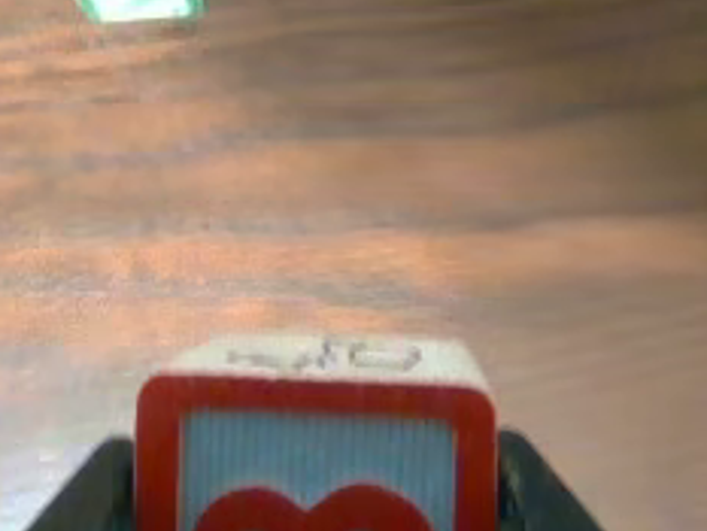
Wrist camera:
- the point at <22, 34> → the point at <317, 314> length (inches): 4
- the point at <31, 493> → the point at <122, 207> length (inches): 3
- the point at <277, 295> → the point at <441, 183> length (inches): 2
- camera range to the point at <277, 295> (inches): 10
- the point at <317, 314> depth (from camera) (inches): 10
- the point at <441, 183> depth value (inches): 10
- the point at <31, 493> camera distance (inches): 10
